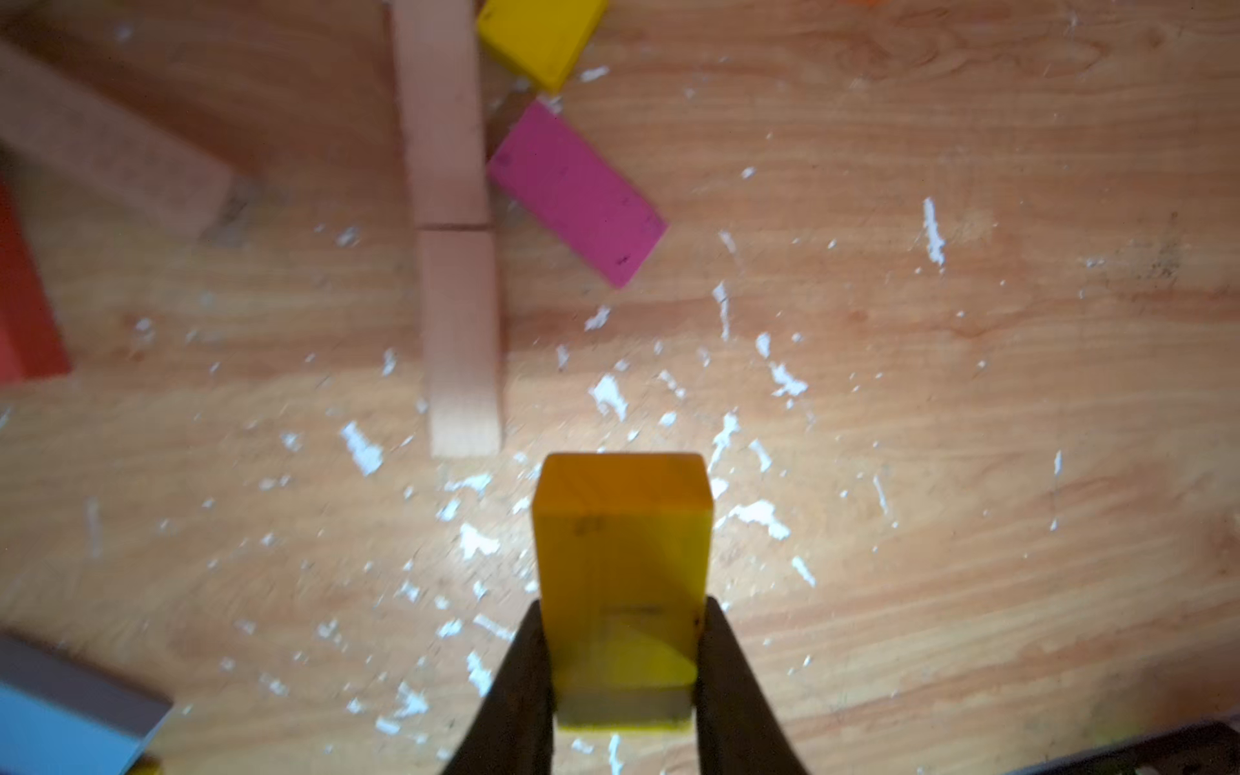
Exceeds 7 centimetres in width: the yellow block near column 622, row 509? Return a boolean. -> false
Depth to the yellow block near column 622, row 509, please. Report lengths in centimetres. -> 7.0 centimetres
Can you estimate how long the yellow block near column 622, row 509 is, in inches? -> 2.1 inches
